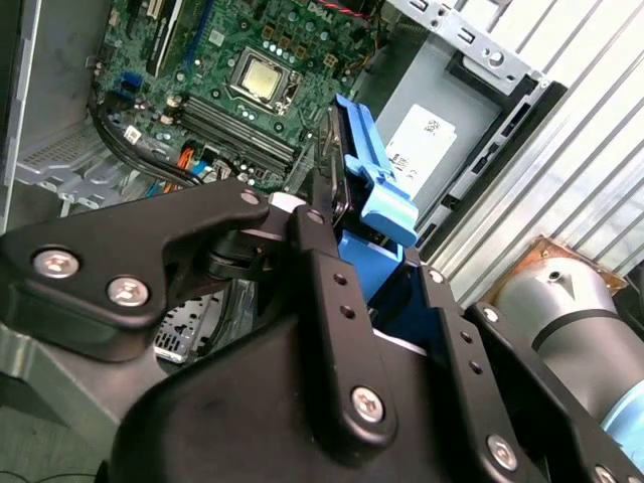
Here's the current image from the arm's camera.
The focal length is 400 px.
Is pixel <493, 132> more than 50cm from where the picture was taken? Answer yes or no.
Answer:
no
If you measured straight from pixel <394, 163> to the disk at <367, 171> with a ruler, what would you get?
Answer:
about 17.4cm
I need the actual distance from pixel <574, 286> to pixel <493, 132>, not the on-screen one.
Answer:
about 31.3cm
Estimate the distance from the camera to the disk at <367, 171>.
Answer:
about 15.0cm
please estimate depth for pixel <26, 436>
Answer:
about 209.8cm
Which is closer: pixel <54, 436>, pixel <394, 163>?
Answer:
pixel <394, 163>
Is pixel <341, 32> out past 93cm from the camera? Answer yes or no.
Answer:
no
